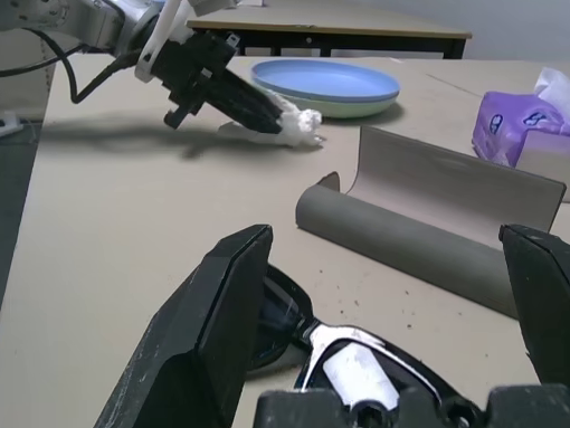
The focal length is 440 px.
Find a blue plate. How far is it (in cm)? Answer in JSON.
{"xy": [307, 79], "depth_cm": 60.5}
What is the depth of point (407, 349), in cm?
21.1
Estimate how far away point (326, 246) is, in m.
0.280
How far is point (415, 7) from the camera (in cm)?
241.3
